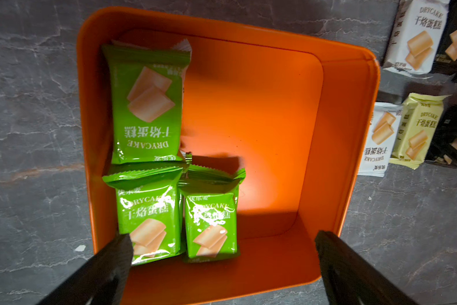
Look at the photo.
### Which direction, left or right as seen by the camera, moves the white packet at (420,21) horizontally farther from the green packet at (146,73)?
Right

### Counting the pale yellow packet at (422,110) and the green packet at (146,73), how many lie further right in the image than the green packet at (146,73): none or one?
One

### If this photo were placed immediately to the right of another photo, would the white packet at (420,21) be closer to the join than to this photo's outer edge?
No

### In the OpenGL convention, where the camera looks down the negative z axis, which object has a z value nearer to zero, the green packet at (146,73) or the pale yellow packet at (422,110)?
The green packet

